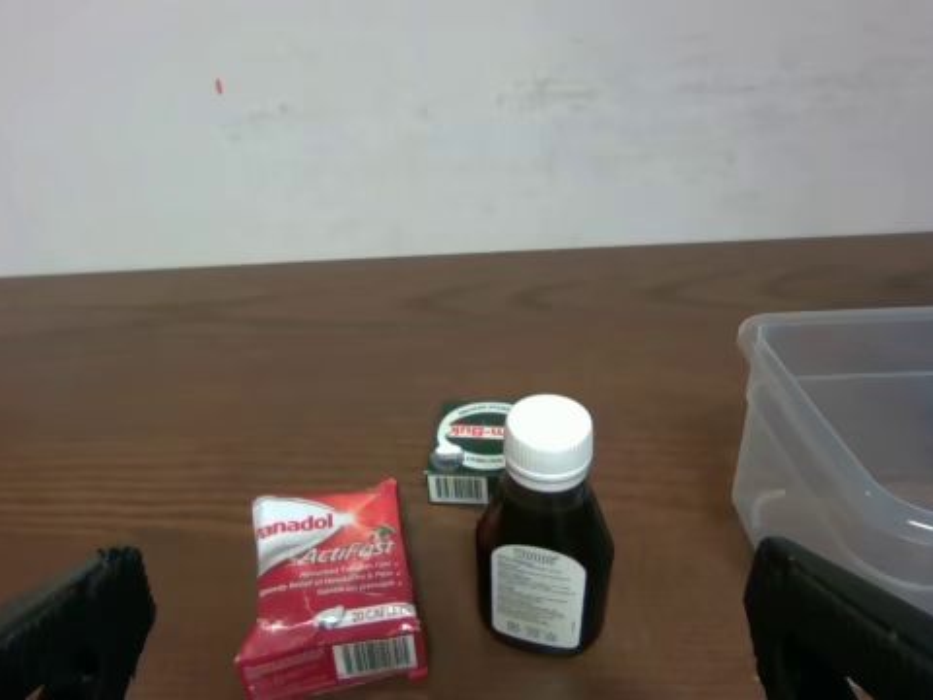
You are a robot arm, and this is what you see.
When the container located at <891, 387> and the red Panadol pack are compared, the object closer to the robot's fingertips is the red Panadol pack.
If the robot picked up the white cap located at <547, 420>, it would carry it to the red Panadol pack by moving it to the left in the frame.
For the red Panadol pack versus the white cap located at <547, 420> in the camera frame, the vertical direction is down.
